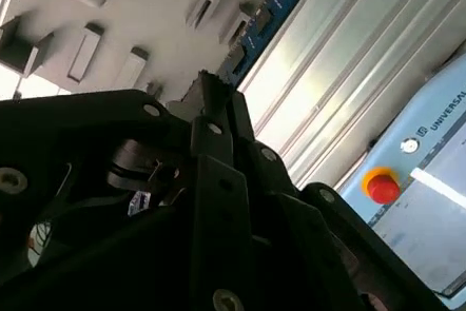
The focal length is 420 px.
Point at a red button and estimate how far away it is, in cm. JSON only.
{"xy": [382, 187], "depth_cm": 41.3}
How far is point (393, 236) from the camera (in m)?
0.471
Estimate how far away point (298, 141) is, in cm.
44.9
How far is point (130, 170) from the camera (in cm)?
11.4
